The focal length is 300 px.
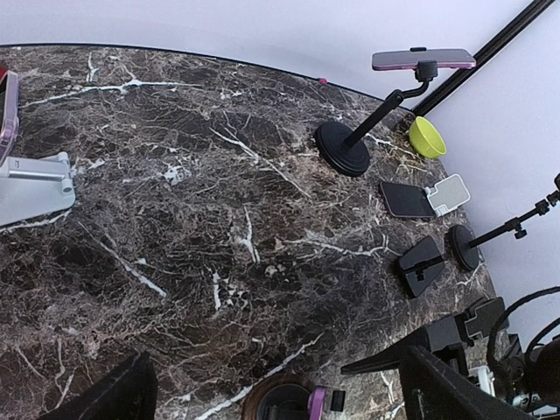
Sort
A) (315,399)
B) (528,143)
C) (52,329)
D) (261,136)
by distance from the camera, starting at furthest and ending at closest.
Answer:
(528,143) → (261,136) → (52,329) → (315,399)

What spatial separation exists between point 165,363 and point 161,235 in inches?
5.10

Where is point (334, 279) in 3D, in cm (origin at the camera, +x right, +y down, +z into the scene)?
(8.0, 8.8, 37.8)

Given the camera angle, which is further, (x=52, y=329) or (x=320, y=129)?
(x=320, y=129)

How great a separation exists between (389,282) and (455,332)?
0.187m

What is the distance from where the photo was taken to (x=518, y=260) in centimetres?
60.0

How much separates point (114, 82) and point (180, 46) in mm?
162

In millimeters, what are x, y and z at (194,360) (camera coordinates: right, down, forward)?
(-75, 142, 257)

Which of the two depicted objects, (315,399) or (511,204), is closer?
(315,399)

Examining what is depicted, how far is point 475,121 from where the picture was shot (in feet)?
2.269

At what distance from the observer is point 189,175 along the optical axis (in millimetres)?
346

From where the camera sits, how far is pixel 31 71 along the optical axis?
0.293 metres

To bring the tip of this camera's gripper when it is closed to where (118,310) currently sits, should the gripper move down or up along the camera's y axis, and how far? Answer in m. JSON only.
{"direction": "down", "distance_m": 0.038}

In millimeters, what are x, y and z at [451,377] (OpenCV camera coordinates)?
(50, 46, 65)

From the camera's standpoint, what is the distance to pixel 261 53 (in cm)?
52.5

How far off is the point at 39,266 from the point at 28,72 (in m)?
0.282

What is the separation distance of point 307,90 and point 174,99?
276mm

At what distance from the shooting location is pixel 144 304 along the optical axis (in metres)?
0.259

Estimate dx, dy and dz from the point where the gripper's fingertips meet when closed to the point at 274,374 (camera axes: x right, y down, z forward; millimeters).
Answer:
(-1, 117, 191)

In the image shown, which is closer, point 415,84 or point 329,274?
point 329,274

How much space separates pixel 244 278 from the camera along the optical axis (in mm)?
322

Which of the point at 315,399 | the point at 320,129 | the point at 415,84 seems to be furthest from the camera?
the point at 415,84

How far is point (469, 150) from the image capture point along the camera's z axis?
71.8cm

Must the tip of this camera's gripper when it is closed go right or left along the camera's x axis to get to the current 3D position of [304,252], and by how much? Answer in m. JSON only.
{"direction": "right", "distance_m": 0.037}

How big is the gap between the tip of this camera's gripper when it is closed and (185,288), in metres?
0.215

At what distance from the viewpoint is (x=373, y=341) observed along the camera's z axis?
1.185ft

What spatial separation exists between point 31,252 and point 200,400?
21.5 cm
